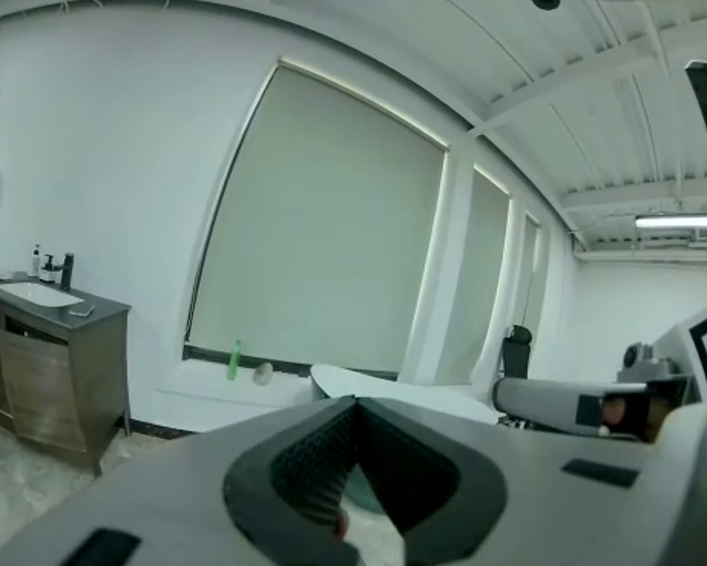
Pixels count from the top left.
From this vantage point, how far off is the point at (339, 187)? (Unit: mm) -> 1530 millimetres
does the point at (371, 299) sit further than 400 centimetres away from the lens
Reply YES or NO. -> NO
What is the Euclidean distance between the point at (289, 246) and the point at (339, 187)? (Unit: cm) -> 53.7 centimetres
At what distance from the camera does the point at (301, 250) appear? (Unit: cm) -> 145.6 centimetres
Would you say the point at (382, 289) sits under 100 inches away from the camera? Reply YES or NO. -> YES
